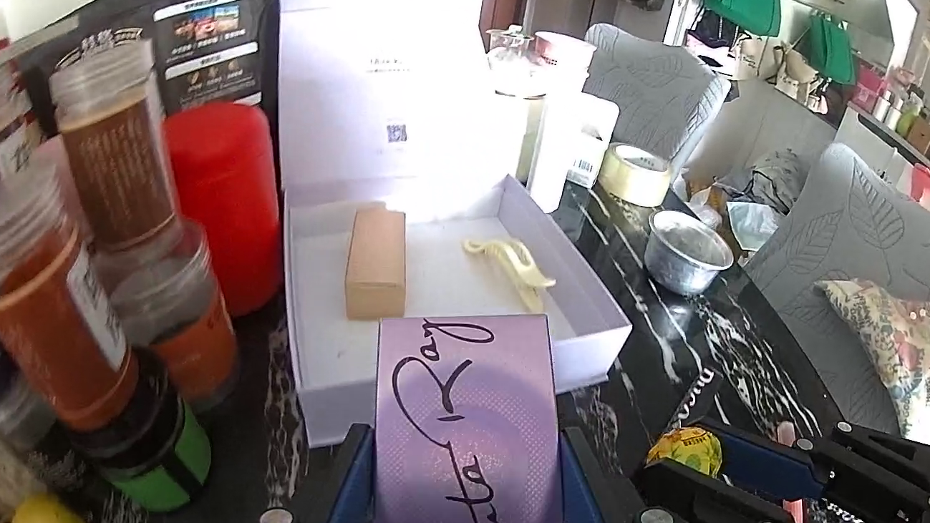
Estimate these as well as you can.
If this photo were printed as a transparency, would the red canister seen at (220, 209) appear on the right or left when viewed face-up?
left
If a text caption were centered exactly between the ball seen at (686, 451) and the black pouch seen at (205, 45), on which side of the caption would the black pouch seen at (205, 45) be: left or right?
left
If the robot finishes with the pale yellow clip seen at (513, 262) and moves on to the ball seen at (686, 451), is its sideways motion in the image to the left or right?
right
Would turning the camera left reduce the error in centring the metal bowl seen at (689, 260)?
no
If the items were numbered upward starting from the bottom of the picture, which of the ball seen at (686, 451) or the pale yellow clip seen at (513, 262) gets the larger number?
the pale yellow clip
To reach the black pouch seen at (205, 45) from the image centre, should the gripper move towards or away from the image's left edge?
towards
